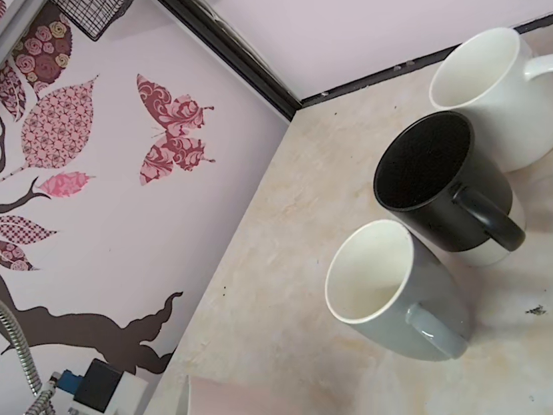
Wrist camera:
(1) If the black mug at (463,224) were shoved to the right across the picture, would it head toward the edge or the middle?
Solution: the edge
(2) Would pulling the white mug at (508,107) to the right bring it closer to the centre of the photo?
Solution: no
